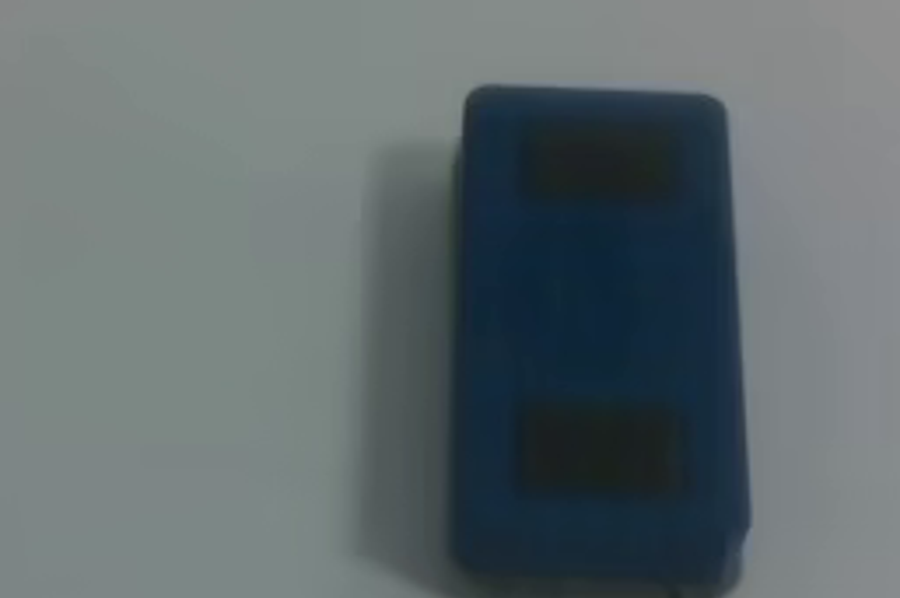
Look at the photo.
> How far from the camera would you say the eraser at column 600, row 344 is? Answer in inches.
The eraser at column 600, row 344 sits about 16.5 in away.
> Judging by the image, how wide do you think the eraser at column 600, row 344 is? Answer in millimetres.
Something like 57 mm.
